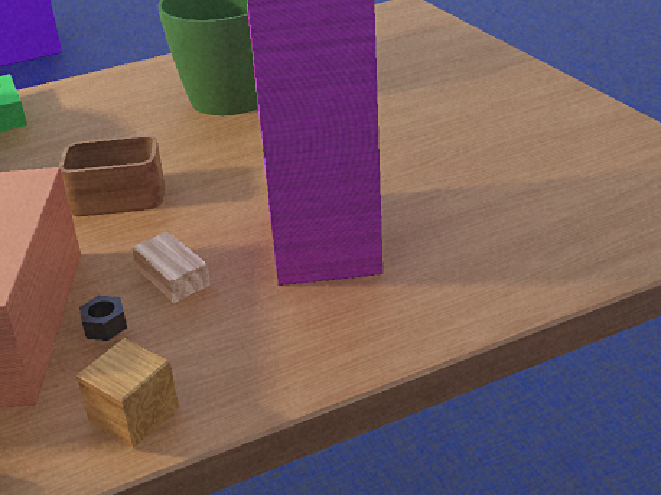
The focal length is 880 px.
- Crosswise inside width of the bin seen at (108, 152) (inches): 1.6
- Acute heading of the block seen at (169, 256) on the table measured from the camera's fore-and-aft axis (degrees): 37
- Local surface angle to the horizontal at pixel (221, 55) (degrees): 82
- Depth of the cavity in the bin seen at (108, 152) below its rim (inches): 1.4
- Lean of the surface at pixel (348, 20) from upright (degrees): 0
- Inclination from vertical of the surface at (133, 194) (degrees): 0
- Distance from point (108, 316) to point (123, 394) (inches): 3.8
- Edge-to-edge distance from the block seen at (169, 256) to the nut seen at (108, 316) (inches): 1.2
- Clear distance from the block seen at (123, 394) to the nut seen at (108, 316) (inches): 1.7
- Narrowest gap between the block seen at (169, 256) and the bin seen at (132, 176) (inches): 2.4
